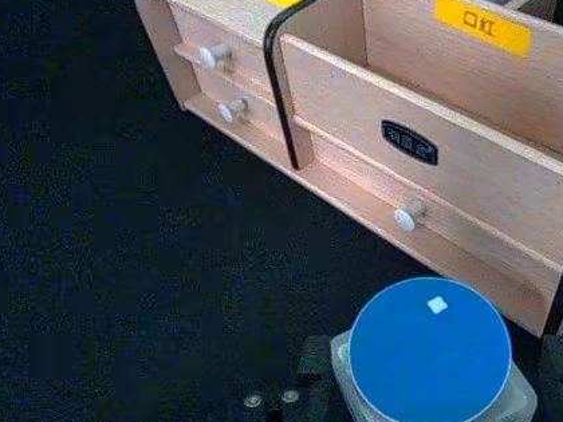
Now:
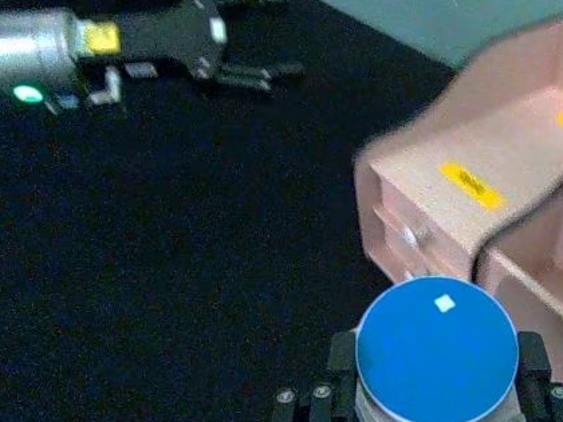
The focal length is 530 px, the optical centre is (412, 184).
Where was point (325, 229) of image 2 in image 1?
[135, 94]
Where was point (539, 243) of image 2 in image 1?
[343, 33]
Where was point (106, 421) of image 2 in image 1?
out of view
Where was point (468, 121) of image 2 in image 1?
out of view
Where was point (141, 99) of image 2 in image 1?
out of view
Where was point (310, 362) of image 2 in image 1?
[128, 215]
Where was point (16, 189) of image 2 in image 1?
out of view
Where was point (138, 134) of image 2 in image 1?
out of view
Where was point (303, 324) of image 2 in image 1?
[117, 183]
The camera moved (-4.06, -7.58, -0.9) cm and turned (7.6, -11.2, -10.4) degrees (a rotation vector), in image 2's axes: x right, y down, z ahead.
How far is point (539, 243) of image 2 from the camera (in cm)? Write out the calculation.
Same point in image 1: (343, 33)
Lens distortion: small
Without the rotation = (343, 33) rotated by (-7.6, 11.2, 10.4) degrees = (468, 106)
Disparity in y = 106 - 243 = -137 px
Pixels from centre = 106 - 184 = -78 px
Depth = (focal length * move down - pixels from centre * move ahead) / disparity = (530 * (-7.58) - (-78) * (-0.9)) / (-137) = (-4017.4 - 70.2) / (-137) = -4087.6 / (-137) = 29.8 cm
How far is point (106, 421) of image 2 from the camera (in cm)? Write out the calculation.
Same point in image 1: out of view, so can't triangulate
Depth: about 29.7 cm
